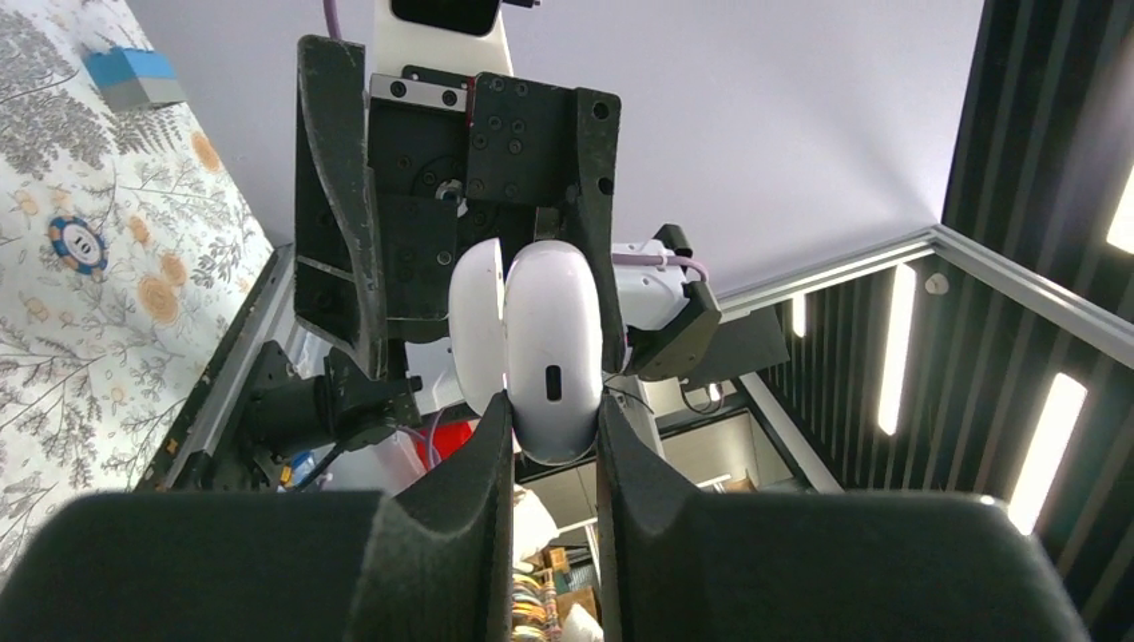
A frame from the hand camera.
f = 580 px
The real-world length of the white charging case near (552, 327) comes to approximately 0.052m.
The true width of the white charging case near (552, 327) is 0.022m.
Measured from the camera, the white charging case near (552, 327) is 0.127m away.
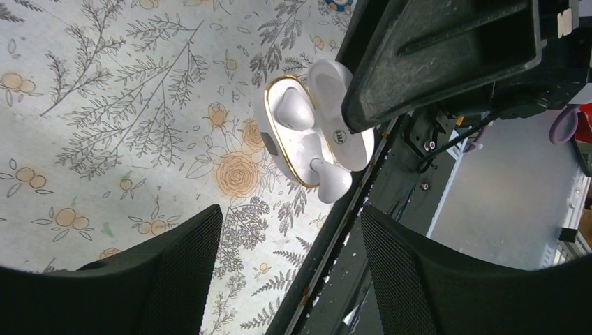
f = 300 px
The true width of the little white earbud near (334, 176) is 0.014m.
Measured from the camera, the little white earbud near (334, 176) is 0.135m away.
